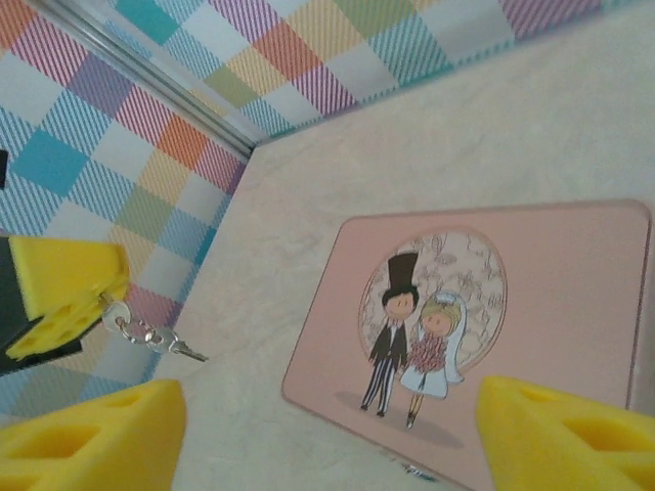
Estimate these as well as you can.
Let me know the depth of the point at (277,294). [inches] Number only.
22.1
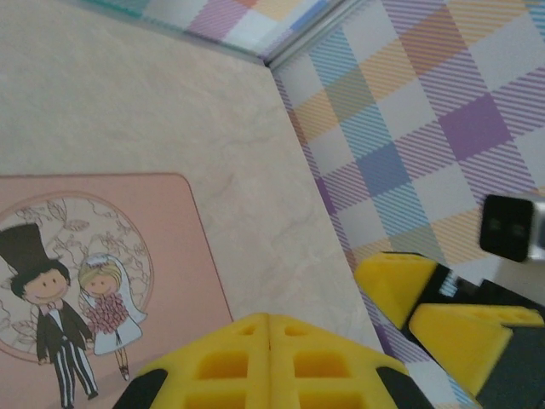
Let me know the depth of the point at (224,37). [inches] Number only.
25.6
